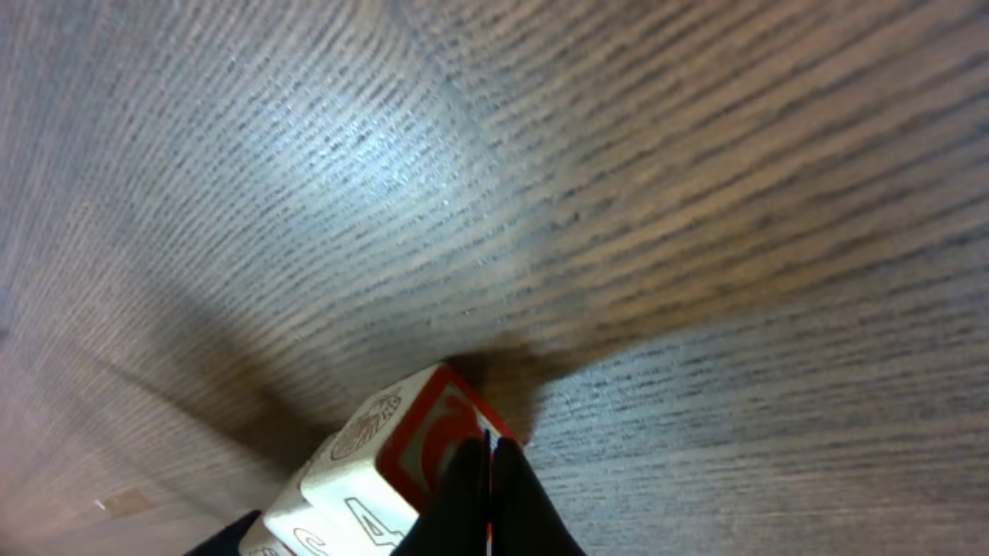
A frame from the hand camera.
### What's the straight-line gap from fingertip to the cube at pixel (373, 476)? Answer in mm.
22

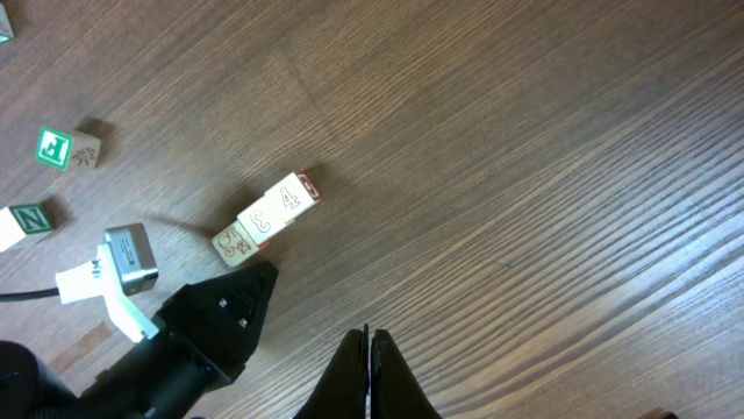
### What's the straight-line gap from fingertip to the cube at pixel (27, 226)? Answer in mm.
380

